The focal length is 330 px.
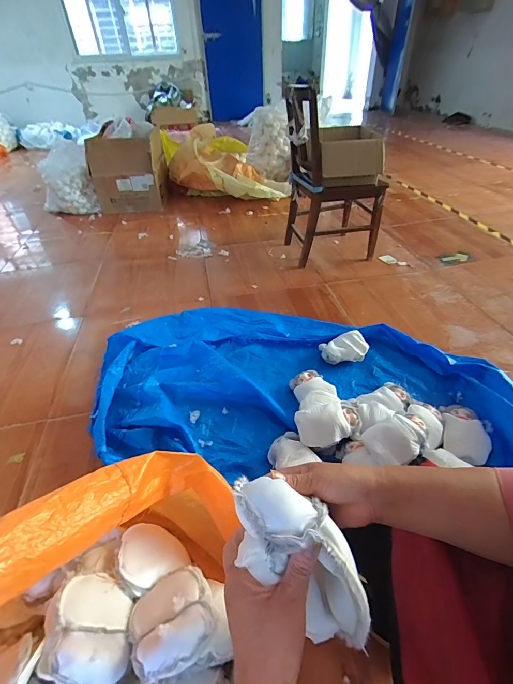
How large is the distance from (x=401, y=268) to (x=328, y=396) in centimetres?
105.1

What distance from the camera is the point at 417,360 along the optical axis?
1191mm

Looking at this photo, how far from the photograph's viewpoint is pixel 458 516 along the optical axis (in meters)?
0.34

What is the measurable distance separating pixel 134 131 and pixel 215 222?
0.87 m

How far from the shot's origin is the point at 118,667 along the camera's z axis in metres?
0.52

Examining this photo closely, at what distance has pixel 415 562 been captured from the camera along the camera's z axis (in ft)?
1.37

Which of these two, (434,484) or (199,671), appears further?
(199,671)

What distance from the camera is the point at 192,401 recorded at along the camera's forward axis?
110.3 cm

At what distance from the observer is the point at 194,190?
257.0 centimetres

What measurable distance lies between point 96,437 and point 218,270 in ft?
3.54

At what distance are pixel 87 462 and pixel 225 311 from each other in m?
0.78

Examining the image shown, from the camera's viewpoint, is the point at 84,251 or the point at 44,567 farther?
the point at 84,251

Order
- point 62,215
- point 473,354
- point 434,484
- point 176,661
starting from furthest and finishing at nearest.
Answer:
point 62,215
point 473,354
point 176,661
point 434,484

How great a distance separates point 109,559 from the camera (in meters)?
0.67

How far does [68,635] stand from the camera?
517 mm

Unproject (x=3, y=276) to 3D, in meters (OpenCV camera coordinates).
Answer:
(-1.346, -0.351, 1.743)

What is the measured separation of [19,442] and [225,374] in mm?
675

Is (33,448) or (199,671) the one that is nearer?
(199,671)

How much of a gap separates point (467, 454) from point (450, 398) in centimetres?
21.7

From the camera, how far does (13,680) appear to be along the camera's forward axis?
45.9 centimetres

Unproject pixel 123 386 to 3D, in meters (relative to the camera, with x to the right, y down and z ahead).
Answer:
(-0.473, 0.158, 1.167)

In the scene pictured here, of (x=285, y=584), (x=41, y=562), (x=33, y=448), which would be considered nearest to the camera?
(x=285, y=584)

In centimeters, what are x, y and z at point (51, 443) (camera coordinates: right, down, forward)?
(-63.4, 31.5, 101.4)
